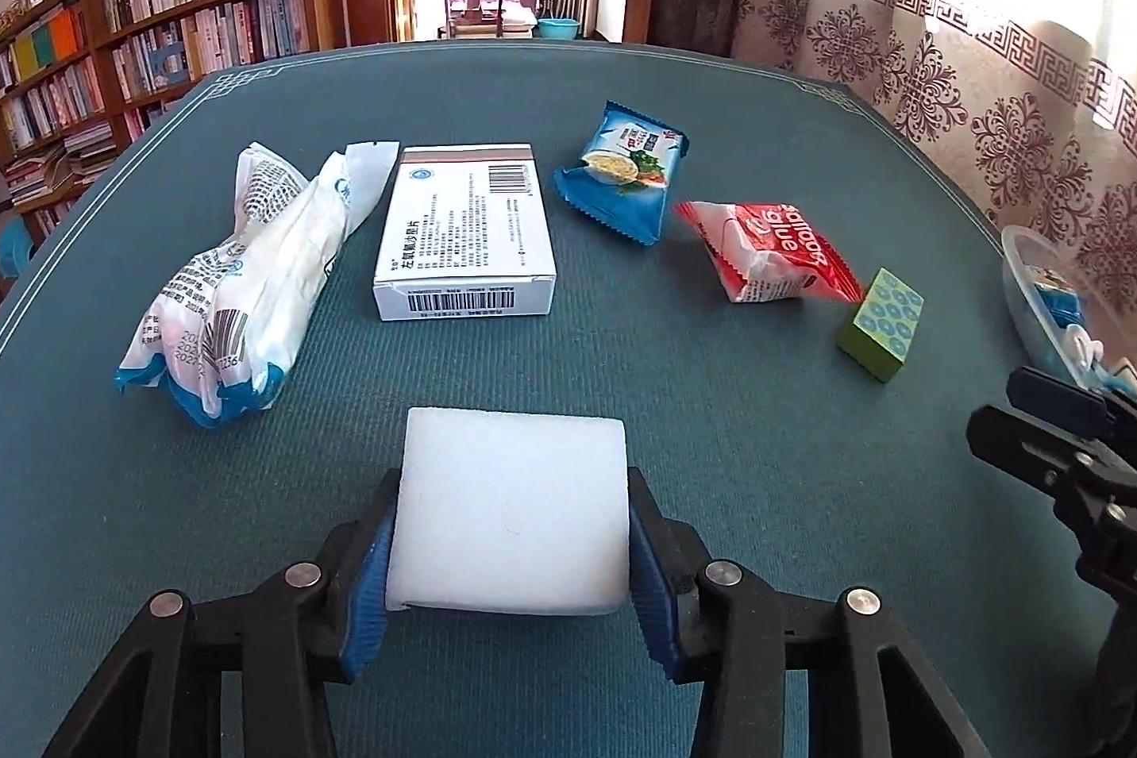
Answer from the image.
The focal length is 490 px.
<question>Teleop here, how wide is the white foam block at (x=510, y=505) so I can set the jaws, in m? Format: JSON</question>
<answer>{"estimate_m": 0.049}</answer>
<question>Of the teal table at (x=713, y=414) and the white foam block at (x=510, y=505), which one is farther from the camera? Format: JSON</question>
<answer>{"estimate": "teal table"}</answer>
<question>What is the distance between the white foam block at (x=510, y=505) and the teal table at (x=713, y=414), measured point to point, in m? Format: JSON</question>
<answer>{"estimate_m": 0.088}</answer>
